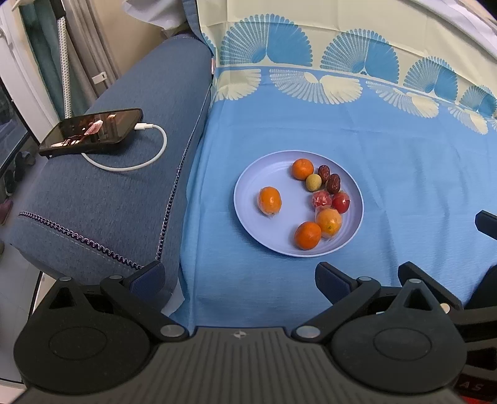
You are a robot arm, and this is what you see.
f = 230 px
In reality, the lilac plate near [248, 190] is 20.0 centimeters wide.
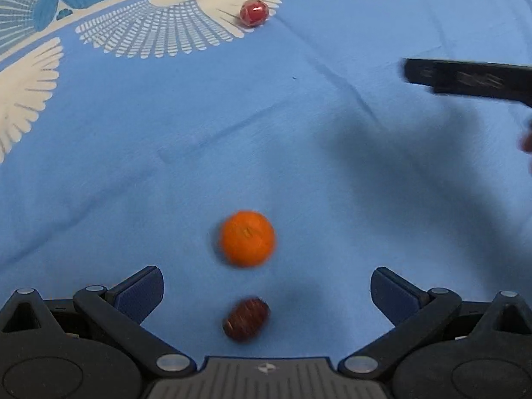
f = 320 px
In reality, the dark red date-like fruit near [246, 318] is 2.3 centimeters wide.
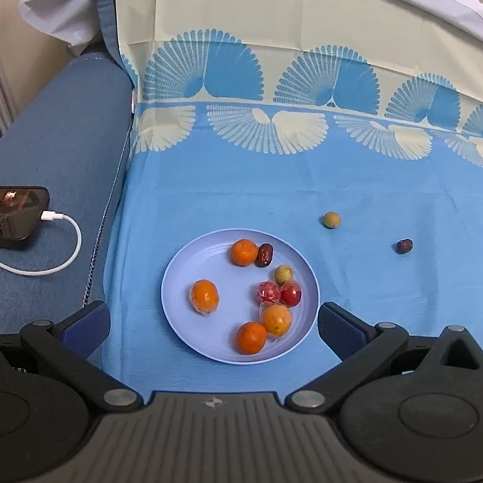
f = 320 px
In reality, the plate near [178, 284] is 20.1 centimeters wide.
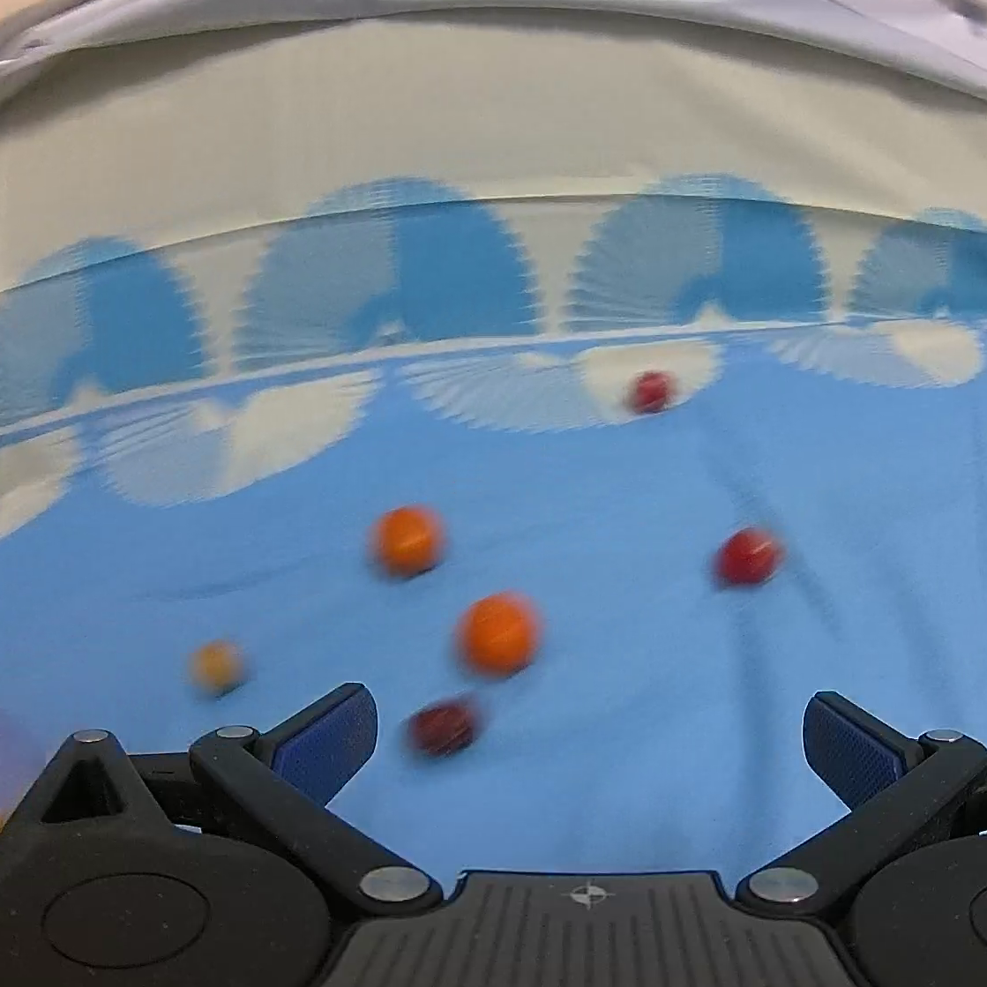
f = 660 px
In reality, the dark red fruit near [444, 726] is 2.2 centimeters wide.
